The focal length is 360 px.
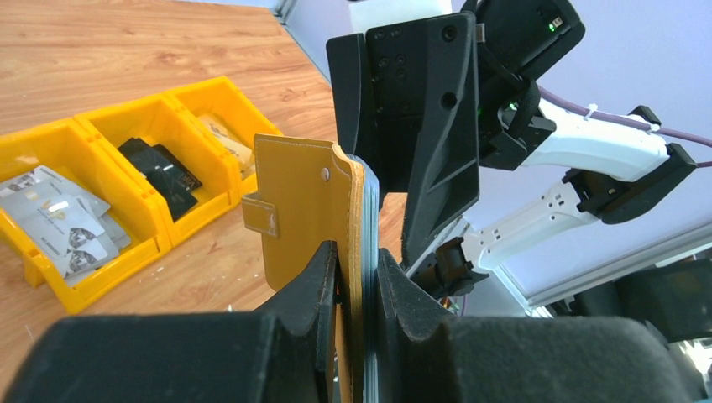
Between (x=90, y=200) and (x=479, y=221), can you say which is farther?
(x=479, y=221)

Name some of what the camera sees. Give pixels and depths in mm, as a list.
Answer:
- mustard-yellow card holder (306, 202): 177 mm

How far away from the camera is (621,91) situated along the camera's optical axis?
26.66 inches

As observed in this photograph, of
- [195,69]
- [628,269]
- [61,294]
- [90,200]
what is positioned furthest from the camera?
[628,269]

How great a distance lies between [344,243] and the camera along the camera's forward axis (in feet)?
0.416

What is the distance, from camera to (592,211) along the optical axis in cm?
47.1

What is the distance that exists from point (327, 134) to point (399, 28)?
614 mm

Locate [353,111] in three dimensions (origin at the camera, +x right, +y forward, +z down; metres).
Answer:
(-0.005, 0.196, -0.051)

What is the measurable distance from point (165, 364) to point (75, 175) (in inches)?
20.76

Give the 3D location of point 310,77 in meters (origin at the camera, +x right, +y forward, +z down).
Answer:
(-0.127, 0.881, -0.310)

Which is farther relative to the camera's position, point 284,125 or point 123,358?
point 284,125

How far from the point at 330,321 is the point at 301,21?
1063 mm

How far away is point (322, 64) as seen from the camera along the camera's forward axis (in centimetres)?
98.0

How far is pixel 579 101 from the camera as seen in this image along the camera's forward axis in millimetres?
720

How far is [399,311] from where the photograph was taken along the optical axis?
81 mm

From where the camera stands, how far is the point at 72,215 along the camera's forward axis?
0.399 metres

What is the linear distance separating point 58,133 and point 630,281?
2.969 meters

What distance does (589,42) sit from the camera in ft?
2.220
